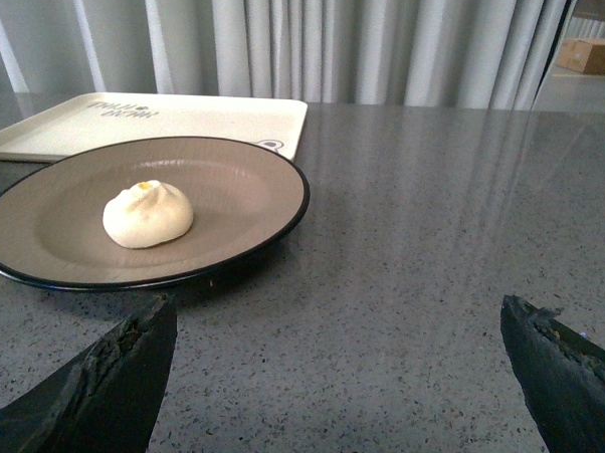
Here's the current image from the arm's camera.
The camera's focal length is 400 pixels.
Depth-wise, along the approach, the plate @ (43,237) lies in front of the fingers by 143 millimeters.
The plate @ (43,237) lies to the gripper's left.
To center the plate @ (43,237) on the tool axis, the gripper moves 176 millimeters left and 73 millimeters down.
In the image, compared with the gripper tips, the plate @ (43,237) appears higher.
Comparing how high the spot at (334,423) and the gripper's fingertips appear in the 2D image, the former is lower.
